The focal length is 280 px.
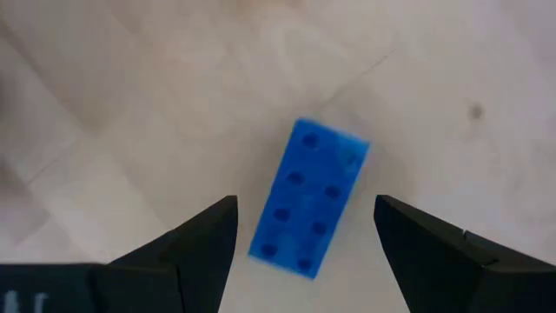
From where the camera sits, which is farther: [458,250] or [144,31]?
[144,31]

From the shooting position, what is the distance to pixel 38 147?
0.152 m

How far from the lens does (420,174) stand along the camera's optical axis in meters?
0.133

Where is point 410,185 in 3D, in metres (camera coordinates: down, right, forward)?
(0.013, 0.063, 0.134)

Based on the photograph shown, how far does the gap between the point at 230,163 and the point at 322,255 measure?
0.062m

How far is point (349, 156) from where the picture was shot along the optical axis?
0.375ft

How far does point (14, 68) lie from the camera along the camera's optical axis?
0.148 m

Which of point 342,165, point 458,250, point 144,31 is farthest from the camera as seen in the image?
point 144,31

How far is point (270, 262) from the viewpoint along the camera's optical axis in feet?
0.405

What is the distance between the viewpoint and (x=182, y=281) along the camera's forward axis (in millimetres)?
60

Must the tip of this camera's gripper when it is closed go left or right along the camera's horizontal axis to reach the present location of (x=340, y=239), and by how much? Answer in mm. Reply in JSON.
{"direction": "right", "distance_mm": 20}

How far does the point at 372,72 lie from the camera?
0.427ft

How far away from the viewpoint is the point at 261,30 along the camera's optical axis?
13.3 centimetres

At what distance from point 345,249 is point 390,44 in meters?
0.101

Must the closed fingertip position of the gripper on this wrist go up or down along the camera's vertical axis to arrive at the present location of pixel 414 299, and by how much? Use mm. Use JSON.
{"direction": "down", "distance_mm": 22}

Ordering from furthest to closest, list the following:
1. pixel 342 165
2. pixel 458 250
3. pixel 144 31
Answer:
pixel 144 31, pixel 342 165, pixel 458 250

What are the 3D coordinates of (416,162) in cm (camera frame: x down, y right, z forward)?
(0.2, 6.5, 13.3)

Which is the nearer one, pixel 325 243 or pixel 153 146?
pixel 325 243

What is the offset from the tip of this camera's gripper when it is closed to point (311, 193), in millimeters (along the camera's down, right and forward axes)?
(-4, 3, 8)

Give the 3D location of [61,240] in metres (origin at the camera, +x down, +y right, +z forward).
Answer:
(0.047, -0.123, 0.157)

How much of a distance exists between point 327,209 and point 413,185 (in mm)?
48

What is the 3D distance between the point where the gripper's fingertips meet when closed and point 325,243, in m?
0.023

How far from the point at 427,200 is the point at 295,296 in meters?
0.082

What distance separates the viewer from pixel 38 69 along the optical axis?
0.147m

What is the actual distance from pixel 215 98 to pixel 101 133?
0.213 feet

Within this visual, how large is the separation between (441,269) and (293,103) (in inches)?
3.63
